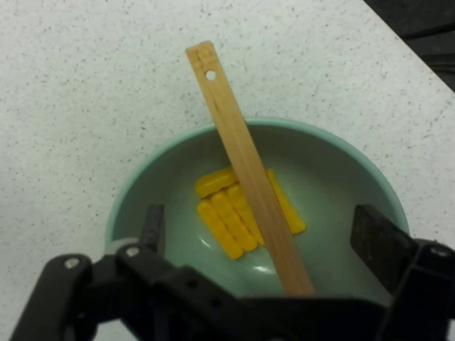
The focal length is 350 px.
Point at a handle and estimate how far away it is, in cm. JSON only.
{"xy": [250, 168], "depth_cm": 15.6}
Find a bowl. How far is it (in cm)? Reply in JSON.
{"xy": [340, 189], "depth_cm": 20.7}
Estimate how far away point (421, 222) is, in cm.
25.3
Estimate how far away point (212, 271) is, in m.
0.259
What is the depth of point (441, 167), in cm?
24.1
